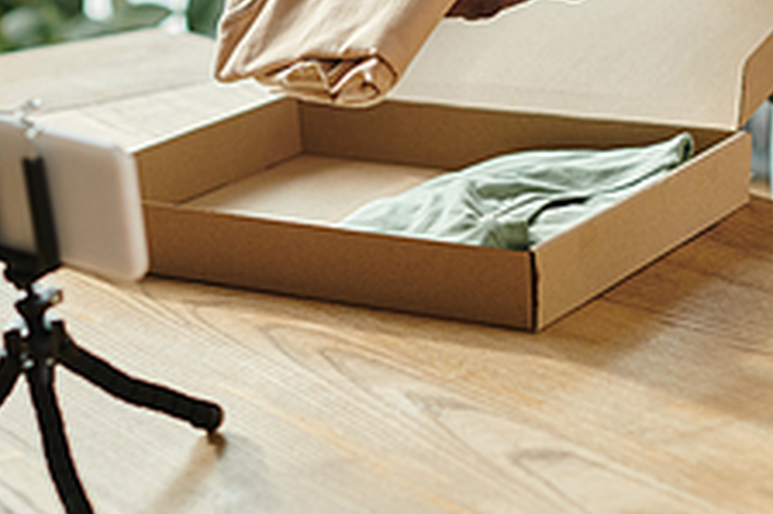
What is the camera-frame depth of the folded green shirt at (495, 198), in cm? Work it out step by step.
Edges: (357, 209), (678, 167)
Actual size across the view ~ 22.6 cm
Size in pixels = sqrt((678 - 357)**2 + (209 - 167)**2) = 324 px
Focal length ~ 1640 px
Distance from the camera = focal length * actual size / size in pixels = 1640 * 22.6 / 324 = 114.4 cm
